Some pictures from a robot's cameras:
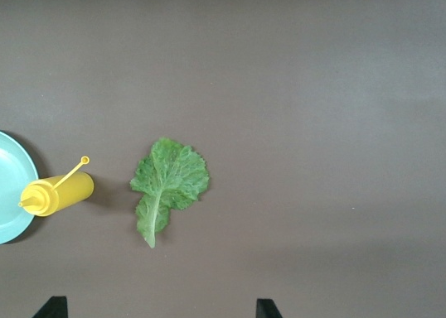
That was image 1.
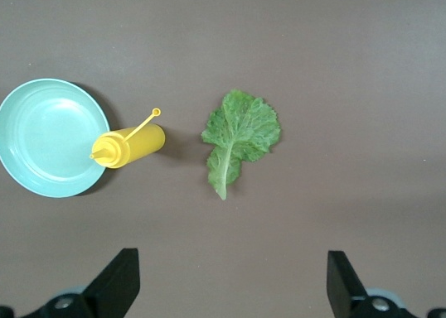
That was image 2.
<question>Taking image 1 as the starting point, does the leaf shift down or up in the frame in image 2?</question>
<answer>up</answer>
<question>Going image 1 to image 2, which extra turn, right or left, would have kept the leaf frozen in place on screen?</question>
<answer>right</answer>
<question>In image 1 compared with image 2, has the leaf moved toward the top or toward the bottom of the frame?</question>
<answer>toward the bottom</answer>
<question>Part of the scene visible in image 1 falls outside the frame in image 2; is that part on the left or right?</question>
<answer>right</answer>
